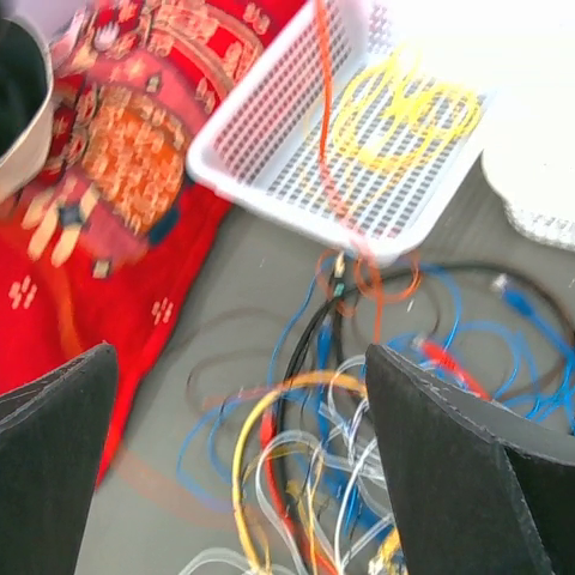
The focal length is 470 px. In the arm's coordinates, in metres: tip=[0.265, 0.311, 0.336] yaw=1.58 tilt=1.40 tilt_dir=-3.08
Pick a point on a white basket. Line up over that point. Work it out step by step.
White basket: pixel (254, 155)
Going straight down, the gripper lands at: (336, 487)
Error right in the image ≈ -0.061 m
Error up in the image ≈ 0.362 m
Image right, in the arm's axes = (cos(yaw), sin(yaw)) = (cos(1.58), sin(1.58)) = (-0.009, 1.000)
Image up, in the arm's axes = (-sin(yaw), cos(yaw)) = (-1.000, -0.009)
Move = error right * image right + error up * image up = -0.061 * (-0.009, 1.000) + 0.362 * (-1.000, -0.009) = (-0.361, -0.064) m
New position = tip + move = (0.265, 0.311) + (-0.361, -0.064) = (-0.096, 0.247) m
Length of the move = sqrt((-0.361)^2 + (-0.064)^2) = 0.367 m
Lined up already (within 0.02 m)? 0.367 >= 0.02, so no
